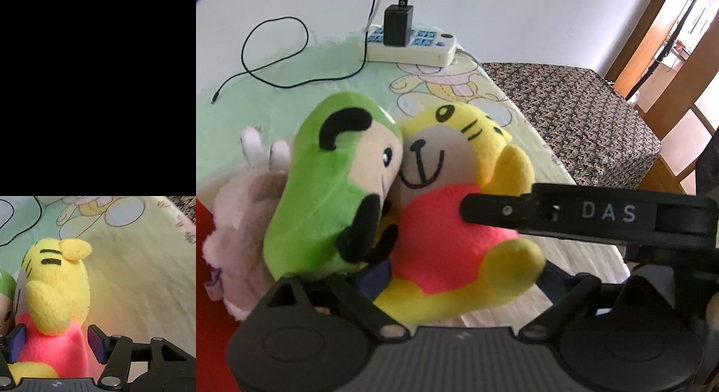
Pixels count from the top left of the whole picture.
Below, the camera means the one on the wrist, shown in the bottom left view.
The image puts the point at (53, 319) at a depth of 112 millimeters.
Comparing how far the pale cartoon bedsheet located at (145, 274) and the yellow tiger plush located at (55, 294) are from the camera, the farther is the pale cartoon bedsheet.
The distance from the yellow tiger plush located at (55, 294) to the pale cartoon bedsheet located at (145, 274) is 114 millimeters.
In this image, the depth of the point at (163, 363) is roughly 71 millimeters.
The depth of the point at (15, 309) exceeds that of the point at (2, 359) by 99 millimeters.
Judging by eye, the point at (100, 301) is 213 millimeters from the camera.
In this photo, of the point at (182, 306) and the point at (135, 211), the one closer to the camera is the point at (182, 306).
